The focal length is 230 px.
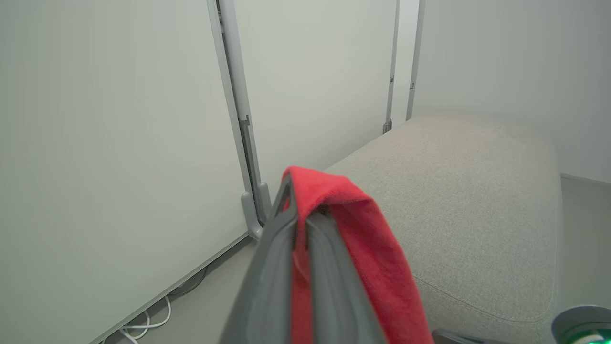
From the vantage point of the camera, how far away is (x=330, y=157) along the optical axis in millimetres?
1158

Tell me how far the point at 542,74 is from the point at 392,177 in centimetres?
93.4

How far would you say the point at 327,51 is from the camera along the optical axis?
3.063 ft

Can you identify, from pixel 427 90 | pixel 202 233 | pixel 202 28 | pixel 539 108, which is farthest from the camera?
pixel 427 90

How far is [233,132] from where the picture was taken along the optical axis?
0.72 metres

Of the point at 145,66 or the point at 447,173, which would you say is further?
the point at 447,173

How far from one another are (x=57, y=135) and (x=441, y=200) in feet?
2.56

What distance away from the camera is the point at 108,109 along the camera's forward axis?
47.2 cm

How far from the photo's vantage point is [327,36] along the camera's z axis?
0.91 metres

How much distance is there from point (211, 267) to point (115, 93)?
0.63 metres

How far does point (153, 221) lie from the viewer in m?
0.60

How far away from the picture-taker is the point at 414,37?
124.3cm

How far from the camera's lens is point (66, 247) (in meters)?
0.47

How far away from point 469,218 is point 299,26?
758 millimetres

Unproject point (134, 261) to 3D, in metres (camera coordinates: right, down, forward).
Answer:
(-0.446, 0.249, 0.586)

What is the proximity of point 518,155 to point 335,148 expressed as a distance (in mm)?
704

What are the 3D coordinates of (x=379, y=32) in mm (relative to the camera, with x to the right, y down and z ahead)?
(377, -690, 1183)

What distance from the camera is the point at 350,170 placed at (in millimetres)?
652

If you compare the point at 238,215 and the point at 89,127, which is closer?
the point at 89,127

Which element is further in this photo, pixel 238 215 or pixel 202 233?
pixel 238 215

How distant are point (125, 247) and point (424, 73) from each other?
1499mm

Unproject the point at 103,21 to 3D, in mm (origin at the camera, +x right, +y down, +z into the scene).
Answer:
(-398, -284, 430)

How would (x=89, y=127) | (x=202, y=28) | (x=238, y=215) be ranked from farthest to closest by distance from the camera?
(x=238, y=215) → (x=202, y=28) → (x=89, y=127)
